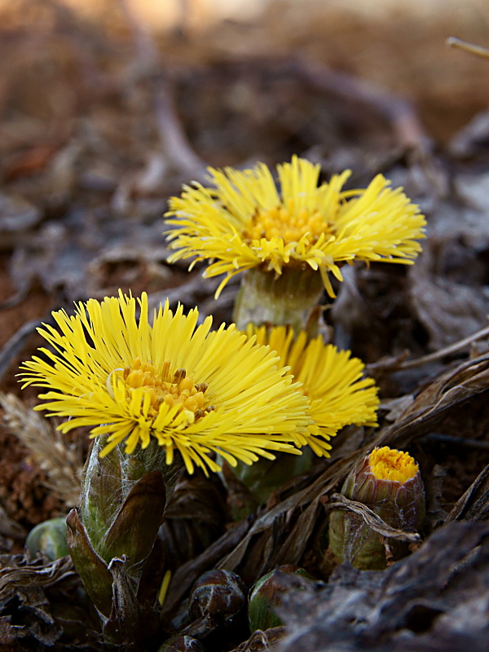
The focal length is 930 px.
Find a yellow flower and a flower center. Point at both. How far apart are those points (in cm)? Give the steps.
Yellow flower: pixel (168, 382), depth ≈ 10.4 cm
Flower center: pixel (165, 388), depth ≈ 10.2 cm
Difference across the image ≈ 0.1 cm
Depth difference = 10.4 - 10.2 = 0.2 cm
Total distance = sqrt(difference across the image^2 + depth difference^2) = sqrt(0.1^2 + 0.2^2) = 0.2 cm
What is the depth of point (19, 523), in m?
0.128
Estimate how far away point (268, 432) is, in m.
0.091
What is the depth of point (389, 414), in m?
0.119
